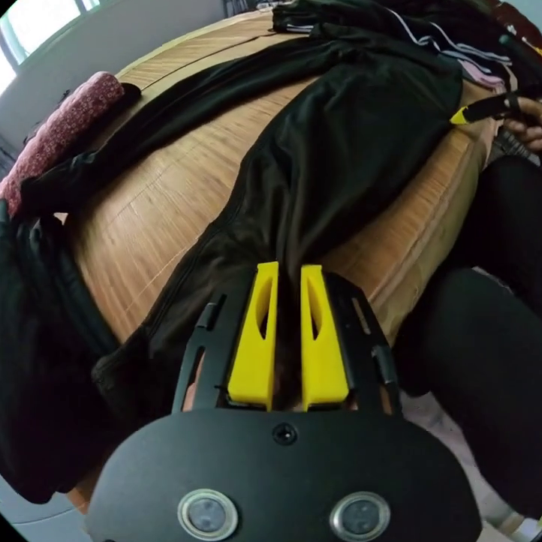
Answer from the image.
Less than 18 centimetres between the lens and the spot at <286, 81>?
No.

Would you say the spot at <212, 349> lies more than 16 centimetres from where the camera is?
No.

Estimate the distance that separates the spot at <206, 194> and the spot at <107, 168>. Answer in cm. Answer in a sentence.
The real-world distance between the spot at <206, 194> and the spot at <107, 168> is approximately 24.9 centimetres.

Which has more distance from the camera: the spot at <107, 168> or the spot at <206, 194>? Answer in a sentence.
Comparing the spot at <206, 194> with the spot at <107, 168>, the object at greater depth is the spot at <107, 168>.

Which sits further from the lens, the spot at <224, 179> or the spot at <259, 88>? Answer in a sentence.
Of the pair the spot at <259, 88> and the spot at <224, 179>, the one farther out is the spot at <259, 88>.

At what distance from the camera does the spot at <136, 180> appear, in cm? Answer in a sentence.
The camera sees the spot at <136, 180> at a depth of 28.4 centimetres.

